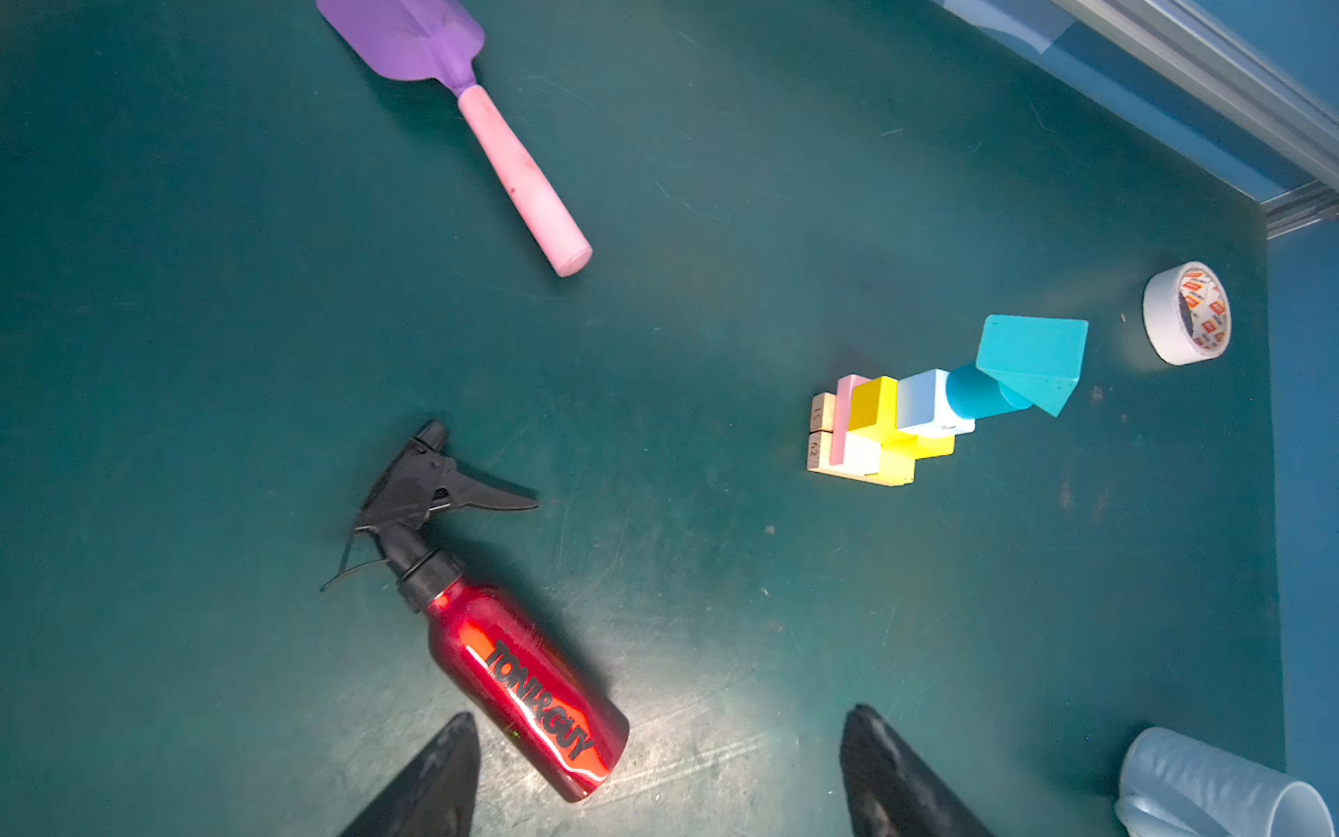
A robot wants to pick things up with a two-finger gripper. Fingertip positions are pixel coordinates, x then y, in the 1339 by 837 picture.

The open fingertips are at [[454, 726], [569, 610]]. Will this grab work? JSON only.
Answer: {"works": true}

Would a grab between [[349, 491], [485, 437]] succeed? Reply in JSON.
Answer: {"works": false, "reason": "off_balance"}

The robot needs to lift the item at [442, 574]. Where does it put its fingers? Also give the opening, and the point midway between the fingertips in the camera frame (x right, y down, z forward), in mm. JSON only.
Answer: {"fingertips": [[416, 661], [530, 575]], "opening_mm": 67, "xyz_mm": [-99, 75, 251]}

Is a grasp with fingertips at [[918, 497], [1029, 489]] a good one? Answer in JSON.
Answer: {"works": false, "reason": "misses"}

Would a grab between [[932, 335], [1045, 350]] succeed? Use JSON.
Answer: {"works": true}

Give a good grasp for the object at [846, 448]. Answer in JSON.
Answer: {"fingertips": [[988, 301], [1019, 446]]}

